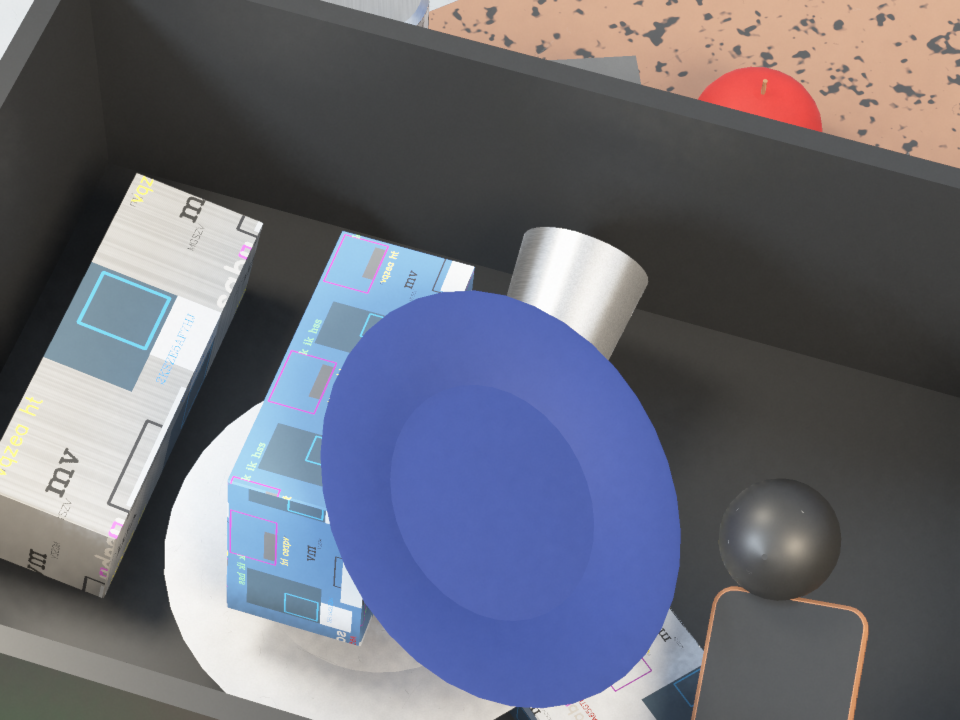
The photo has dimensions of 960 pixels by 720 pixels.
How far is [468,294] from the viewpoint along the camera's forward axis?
1.208 metres

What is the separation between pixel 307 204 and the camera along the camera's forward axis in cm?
147.0

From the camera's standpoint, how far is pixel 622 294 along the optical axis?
4.411ft

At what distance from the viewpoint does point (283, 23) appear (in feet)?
4.441

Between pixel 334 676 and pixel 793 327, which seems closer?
pixel 334 676

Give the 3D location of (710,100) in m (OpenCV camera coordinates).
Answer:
(0.128, -0.144, 1.468)

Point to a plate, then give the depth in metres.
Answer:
[500,499], 1.194 metres

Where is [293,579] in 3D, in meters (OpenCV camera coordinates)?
(-0.085, 0.100, 1.198)

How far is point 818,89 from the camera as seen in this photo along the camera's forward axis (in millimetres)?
1554

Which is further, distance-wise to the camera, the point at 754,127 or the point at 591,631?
the point at 754,127

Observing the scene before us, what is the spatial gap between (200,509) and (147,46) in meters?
0.269

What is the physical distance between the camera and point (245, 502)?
3.825 feet

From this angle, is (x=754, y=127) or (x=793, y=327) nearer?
(x=754, y=127)

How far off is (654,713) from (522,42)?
1.526ft

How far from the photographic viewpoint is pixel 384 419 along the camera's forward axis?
1.167 meters

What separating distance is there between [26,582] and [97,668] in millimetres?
225

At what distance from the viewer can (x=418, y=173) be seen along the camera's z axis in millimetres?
1418

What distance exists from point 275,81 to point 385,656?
325 millimetres
